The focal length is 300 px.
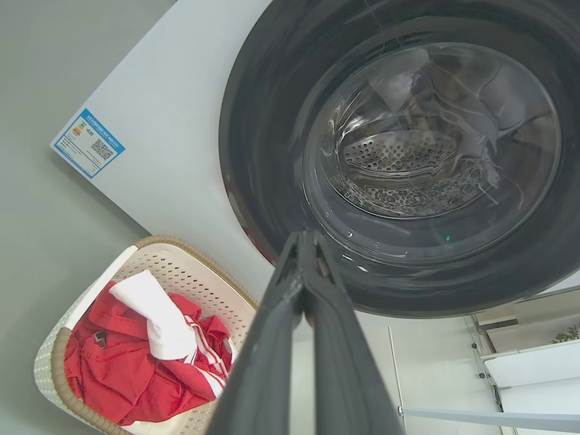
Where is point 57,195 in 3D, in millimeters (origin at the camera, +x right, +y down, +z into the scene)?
(-376, -36, 480)

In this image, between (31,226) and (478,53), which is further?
(31,226)

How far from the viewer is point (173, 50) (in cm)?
34.7

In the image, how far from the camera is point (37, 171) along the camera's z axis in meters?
0.467

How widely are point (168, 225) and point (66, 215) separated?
6.17 inches

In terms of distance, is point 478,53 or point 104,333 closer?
point 478,53

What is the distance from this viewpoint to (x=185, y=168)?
1.428 ft

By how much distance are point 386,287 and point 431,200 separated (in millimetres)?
160

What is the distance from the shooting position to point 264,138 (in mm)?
363

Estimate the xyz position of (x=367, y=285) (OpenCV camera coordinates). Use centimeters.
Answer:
(12.8, 11.3, 48.1)

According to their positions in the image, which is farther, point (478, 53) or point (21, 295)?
point (21, 295)

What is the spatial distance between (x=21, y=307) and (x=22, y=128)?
0.928 ft

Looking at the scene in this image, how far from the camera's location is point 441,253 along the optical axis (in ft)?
1.473

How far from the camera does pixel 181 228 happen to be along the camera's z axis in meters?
0.509

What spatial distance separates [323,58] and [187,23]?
15.6 cm

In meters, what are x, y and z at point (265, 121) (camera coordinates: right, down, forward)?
(-0.028, -0.113, 0.351)

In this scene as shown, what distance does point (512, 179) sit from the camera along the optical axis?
0.354 metres

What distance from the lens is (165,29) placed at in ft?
1.097

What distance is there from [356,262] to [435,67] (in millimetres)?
286

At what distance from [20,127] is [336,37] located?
19.86 inches

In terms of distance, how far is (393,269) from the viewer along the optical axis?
474 mm
